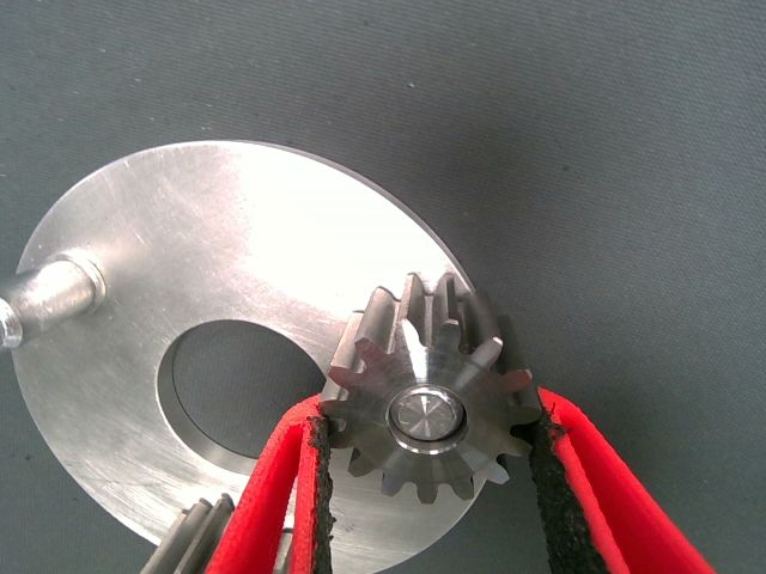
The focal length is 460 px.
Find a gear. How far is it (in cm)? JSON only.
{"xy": [415, 395], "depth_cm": 8.5}
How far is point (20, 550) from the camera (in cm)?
16.8
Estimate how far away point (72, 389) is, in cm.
13.4
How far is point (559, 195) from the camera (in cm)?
10.4
